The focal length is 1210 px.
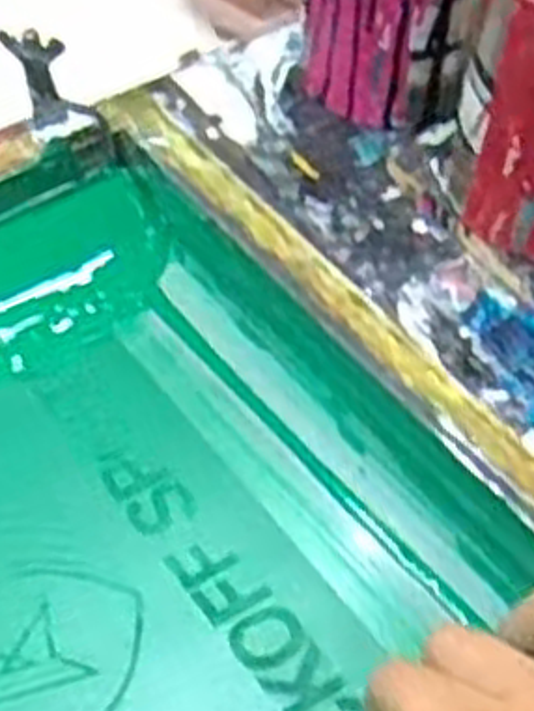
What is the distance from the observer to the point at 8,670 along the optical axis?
48.2 centimetres

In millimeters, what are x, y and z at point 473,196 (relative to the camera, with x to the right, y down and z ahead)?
(110, -83, 664)

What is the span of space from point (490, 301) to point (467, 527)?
0.178 metres

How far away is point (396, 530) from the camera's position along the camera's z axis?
0.529m

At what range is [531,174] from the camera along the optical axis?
626 mm

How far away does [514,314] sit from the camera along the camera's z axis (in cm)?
65.8

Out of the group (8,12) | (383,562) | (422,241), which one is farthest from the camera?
(8,12)

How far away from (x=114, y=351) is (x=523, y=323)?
21.8 cm

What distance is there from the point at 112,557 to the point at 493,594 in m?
0.166

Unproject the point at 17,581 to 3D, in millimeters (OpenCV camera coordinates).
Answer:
(-108, 97, 513)

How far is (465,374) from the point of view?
63.1 centimetres

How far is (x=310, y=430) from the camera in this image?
1.876 feet

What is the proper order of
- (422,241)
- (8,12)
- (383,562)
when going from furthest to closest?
(8,12), (422,241), (383,562)

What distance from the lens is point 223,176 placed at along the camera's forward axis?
640 millimetres

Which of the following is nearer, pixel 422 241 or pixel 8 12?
pixel 422 241

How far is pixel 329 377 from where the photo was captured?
0.591 m

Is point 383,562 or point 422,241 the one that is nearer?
point 383,562

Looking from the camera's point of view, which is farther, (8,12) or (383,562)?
(8,12)

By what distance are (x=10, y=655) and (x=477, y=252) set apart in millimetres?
344

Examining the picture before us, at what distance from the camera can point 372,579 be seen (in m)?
0.511

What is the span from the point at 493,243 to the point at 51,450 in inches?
10.42

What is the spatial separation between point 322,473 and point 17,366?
0.533ft

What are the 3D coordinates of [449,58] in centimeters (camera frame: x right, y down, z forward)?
(10.4, -16.6, 72.3)
